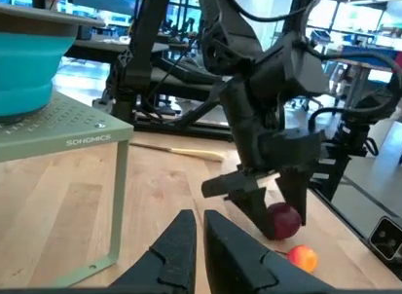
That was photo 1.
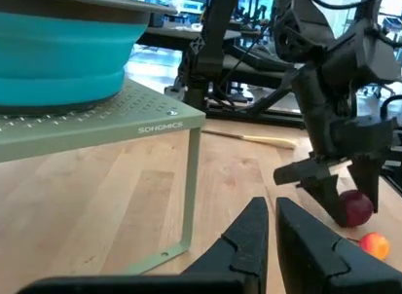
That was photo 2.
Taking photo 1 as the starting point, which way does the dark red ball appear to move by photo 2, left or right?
Right.

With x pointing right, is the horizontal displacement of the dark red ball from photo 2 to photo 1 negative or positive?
Negative.

